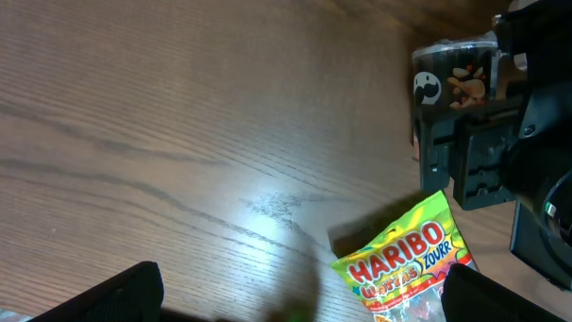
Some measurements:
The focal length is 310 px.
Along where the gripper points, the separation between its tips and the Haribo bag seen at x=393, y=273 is 17.3 cm.
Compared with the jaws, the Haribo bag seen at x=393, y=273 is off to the right.
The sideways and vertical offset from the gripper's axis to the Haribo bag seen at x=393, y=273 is 10.0 cm to the right and 16.9 cm down.
